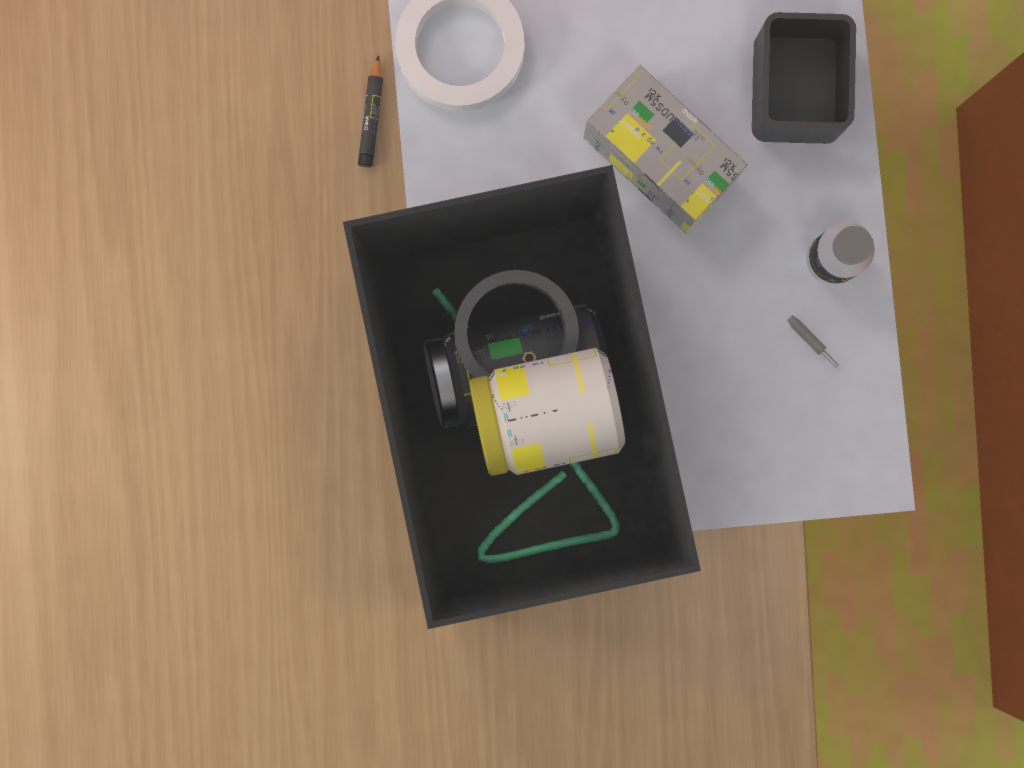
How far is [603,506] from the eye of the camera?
144.7 cm

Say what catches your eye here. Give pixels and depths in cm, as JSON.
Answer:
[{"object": "bottle", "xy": [840, 253], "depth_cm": 137.4}, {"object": "marker", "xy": [371, 116], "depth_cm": 146.2}]

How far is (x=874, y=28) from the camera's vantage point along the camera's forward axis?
7.299 ft

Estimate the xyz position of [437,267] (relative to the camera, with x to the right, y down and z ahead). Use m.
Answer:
(-0.063, -0.099, 1.465)

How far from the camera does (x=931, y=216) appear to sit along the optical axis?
221.2 centimetres

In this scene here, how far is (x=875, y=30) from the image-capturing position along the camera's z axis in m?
2.225

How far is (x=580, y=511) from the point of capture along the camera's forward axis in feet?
4.769

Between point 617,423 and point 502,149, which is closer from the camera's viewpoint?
point 617,423

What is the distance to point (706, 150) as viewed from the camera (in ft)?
4.584

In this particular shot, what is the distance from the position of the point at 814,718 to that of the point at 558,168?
513 mm

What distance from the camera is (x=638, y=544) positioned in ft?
4.764

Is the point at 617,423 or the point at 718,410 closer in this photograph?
the point at 617,423

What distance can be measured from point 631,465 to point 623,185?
0.239 meters

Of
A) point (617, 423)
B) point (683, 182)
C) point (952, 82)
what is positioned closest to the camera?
point (617, 423)

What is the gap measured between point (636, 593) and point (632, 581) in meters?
0.222

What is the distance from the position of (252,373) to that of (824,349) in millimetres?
485

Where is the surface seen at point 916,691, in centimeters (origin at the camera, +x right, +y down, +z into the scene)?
(51.2, 38.9, 218.0)

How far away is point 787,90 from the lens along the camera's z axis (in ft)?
4.830
